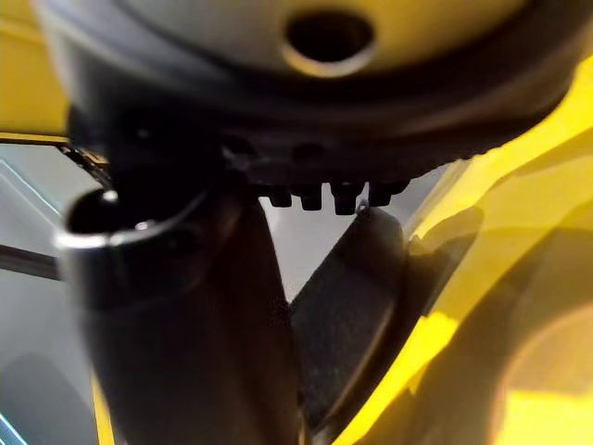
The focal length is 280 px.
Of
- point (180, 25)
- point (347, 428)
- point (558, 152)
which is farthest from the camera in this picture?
point (558, 152)

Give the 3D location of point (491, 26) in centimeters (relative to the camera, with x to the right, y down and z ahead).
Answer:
(3.2, -3.4, 4.7)

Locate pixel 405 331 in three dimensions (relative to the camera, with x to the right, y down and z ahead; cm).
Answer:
(3.8, 3.9, 10.4)

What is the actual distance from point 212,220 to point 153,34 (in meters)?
0.034

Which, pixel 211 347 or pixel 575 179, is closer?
pixel 211 347

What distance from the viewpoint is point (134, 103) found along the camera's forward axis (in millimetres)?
56

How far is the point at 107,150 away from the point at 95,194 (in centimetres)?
1.1

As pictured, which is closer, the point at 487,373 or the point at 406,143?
the point at 406,143

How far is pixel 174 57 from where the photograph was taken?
5.2 centimetres

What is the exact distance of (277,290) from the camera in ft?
0.249

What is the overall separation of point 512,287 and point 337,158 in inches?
3.20

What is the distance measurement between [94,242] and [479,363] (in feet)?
0.374

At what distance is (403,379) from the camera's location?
0.314 feet

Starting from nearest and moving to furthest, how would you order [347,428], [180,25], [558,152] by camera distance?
[180,25] < [347,428] < [558,152]

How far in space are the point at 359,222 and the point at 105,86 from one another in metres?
0.098

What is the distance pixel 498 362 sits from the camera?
0.092 meters

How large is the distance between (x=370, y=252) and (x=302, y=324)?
0.130ft

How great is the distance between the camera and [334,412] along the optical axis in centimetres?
8.6

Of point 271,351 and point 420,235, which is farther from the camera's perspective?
point 420,235

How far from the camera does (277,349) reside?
6.8cm

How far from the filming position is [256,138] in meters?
0.060

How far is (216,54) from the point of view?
2.04 inches

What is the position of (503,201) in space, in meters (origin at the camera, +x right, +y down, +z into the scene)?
(0.086, -0.011, 0.120)
